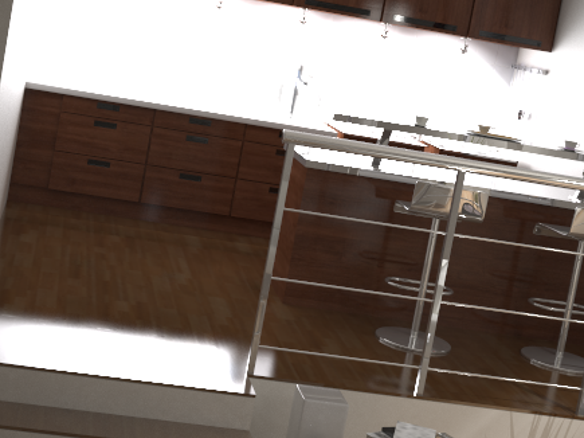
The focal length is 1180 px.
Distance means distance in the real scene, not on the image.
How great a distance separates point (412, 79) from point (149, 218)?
2237 mm

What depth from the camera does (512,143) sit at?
6.23 m

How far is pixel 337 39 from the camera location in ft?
27.8

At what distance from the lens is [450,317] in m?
6.55

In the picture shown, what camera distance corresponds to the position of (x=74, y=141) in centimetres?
768

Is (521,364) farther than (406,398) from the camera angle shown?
Yes

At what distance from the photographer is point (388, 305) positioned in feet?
21.3

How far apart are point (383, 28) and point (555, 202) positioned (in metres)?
2.51

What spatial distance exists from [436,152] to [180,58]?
1931 millimetres

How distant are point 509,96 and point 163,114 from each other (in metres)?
2.63

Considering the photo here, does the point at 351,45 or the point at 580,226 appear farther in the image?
the point at 351,45

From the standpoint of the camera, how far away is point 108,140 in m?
7.71

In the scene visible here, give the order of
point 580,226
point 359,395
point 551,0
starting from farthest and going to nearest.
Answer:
point 551,0 → point 580,226 → point 359,395

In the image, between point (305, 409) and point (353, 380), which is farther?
point (353, 380)

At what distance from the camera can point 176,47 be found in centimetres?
829

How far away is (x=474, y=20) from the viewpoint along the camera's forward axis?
314 inches

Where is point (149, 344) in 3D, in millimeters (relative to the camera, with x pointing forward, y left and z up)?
(5207, 625, -545)

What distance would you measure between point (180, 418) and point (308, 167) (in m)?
1.87

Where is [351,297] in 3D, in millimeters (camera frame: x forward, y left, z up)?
(6432, -317, -417)

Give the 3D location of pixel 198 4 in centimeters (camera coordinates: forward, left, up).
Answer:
(826, 67, 152)

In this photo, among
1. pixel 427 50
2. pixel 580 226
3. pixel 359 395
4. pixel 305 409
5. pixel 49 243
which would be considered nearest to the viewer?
pixel 305 409

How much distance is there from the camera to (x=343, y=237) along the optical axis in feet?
20.9

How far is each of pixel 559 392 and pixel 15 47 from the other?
119 inches
